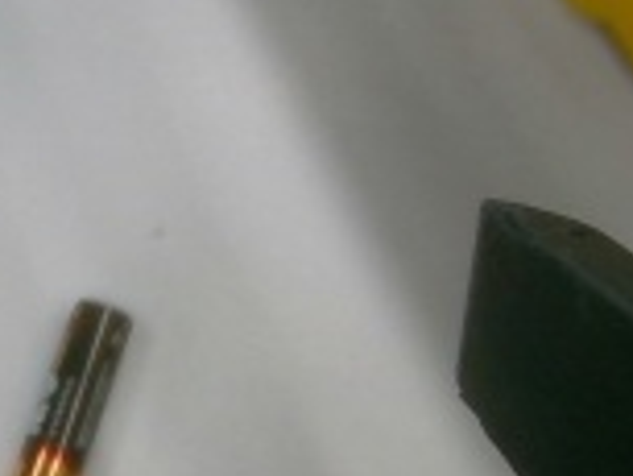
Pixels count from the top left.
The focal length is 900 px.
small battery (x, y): (72, 415)
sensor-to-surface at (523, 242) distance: 97 mm
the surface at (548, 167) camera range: 252 mm
